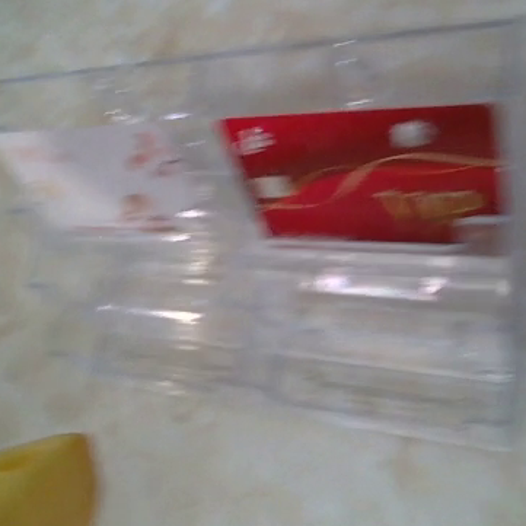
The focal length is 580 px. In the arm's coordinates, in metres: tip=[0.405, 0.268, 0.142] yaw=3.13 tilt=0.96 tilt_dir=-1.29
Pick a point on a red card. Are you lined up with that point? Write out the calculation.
Red card: pixel (388, 175)
Spot straight below the gripper: (466, 495)
Offset right in the picture ≈ 0.000 m
Offset up in the picture ≈ 0.085 m
Picture right, in the arm's axes = (cos(yaw), sin(yaw)) = (cos(3.13), sin(3.13)) = (-1.000, 0.012)
Picture up, in the arm's axes = (-sin(yaw), cos(yaw)) = (-0.012, -1.000)
Move = offset right × picture right + offset up × picture up = 0.000 × (-1.000, 0.012) + 0.085 × (-0.012, -1.000) = (-0.001, -0.085) m
Goal = tip + move = (0.405, 0.268) + (-0.001, -0.085) = (0.404, 0.183) m
Length of the move = √((-0.001)² + (-0.085)²) = 0.085 m
Lined up (within 0.02 m)? 0.085 ≥ 0.02, so no
